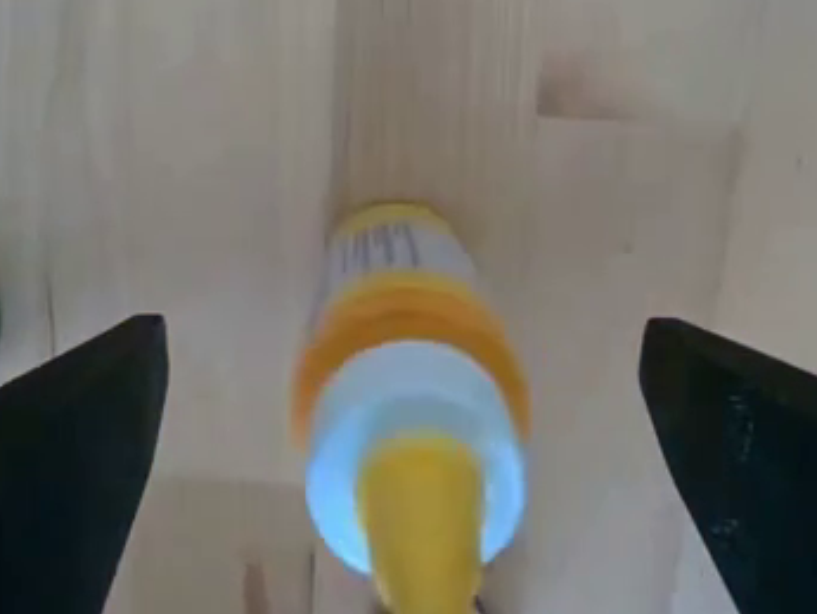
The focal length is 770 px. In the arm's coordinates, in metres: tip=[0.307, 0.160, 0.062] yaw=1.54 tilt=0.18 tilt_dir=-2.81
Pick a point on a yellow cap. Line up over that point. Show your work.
Yellow cap: pixel (420, 482)
Going straight down, the gripper lands at: (414, 351)
Gap right in the image ≈ -0.001 m
Gap up in the image ≈ -0.006 m
Image right, in the arm's axes = (cos(yaw), sin(yaw)) = (cos(1.54), sin(1.54)) = (0.031, 1.000)
Image up, in the arm's axes = (-sin(yaw), cos(yaw)) = (-1.000, 0.031)
Move = gap right × image right + gap up × image up = -0.001 × (0.031, 1.000) + (-0.006) × (-1.000, 0.031) = (0.006, -0.001) m
New position = tip + move = (0.307, 0.160) + (0.006, -0.001) = (0.313, 0.159) m
Length of the move = √(0.006² + (-0.001)²) = 0.006 m
Lined up before moving (within 0.02 m)? 0.006 < 0.02, so yes
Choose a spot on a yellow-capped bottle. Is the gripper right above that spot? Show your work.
Yellow-capped bottle: pixel (408, 392)
Going straight down, the gripper lands at: (414, 351)
Gap right in the image ≈ -0.002 m
Gap up in the image ≈ 0.001 m
Image right, in the arm's axes = (cos(yaw), sin(yaw)) = (cos(1.54), sin(1.54)) = (0.031, 1.000)
Image up, in the arm's axes = (-sin(yaw), cos(yaw)) = (-1.000, 0.031)
Move = gap right × image right + gap up × image up = -0.002 × (0.031, 1.000) + 0.001 × (-1.000, 0.031) = (-0.001, -0.002) m
New position = tip + move = (0.307, 0.160) + (-0.001, -0.002) = (0.306, 0.158) m
Length of the move = √((-0.001)² + (-0.002)²) = 0.002 m
Lined up (within 0.02 m)? 0.002 < 0.02, so yes
